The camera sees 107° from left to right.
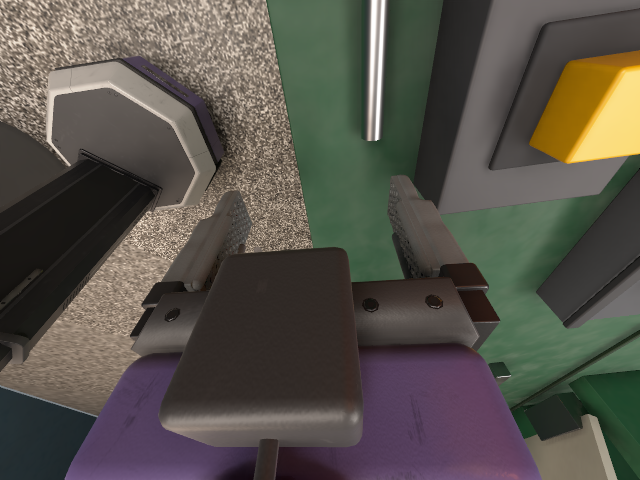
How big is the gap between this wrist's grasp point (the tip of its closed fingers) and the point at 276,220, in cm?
119.1

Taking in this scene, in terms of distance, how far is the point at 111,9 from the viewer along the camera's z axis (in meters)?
0.738

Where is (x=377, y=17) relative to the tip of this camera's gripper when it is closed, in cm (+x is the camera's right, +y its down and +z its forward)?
(3.4, -9.4, -2.9)

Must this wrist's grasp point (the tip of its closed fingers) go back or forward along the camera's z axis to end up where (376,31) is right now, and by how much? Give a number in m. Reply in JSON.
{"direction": "back", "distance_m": 0.025}

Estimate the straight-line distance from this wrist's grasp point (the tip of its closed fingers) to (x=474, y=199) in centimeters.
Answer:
11.4

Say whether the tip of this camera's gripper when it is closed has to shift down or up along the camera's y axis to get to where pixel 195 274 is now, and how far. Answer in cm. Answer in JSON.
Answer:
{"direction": "down", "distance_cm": 4.0}

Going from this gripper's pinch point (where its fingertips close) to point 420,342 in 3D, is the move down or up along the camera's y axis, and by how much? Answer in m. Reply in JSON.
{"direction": "down", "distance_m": 0.052}

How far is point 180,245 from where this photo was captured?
4.589ft

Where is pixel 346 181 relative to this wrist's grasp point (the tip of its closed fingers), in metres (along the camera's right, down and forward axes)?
(0.026, -0.026, 0.052)

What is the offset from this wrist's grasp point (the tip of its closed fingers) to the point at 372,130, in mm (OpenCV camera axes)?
(40, -52, 10)

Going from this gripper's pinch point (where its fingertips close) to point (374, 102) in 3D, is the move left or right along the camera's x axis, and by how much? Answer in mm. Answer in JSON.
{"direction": "right", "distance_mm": 38}

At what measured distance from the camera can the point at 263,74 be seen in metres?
0.872

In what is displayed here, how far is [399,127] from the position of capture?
0.181m

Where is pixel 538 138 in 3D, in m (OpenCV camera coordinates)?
(0.121, -0.056, 0.130)

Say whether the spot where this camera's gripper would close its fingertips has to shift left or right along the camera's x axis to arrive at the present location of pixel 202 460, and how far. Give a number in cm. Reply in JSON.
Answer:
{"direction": "left", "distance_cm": 2.0}

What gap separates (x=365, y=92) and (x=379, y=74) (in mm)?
12

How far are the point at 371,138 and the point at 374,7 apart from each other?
68 millimetres

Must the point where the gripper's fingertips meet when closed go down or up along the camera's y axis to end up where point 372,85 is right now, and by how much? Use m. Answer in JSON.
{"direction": "up", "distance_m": 0.072}

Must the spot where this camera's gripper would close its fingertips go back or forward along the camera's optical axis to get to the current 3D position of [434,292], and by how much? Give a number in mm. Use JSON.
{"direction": "back", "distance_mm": 87}
